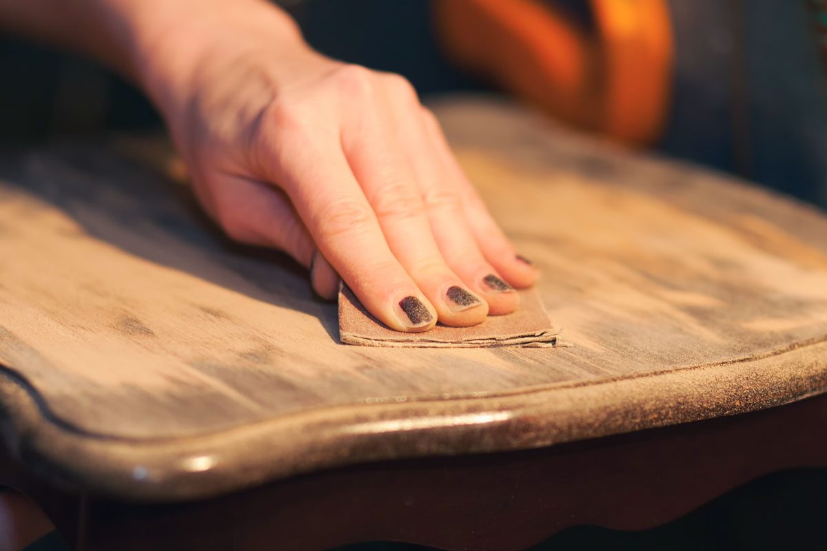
The z-distance from the camera to the spot at 34,354 is 15.7 inches.
In this image, the depth of the sandpaper at 445,336 is roughly 16.7 inches.
The distance from the camera to the spot at 230,433 is 14.2 inches.
Judging by eye, the spot at 123,0 is 22.0 inches from the camera.
Straight-line distance, the sandpaper at 445,336 to the spot at 230,433: 3.6 inches.
The distance from the camera to the spot at 389,392 is 15.3 inches.
The straight-line distance between the spot at 34,354 and the spot at 389,392 is 4.4 inches.
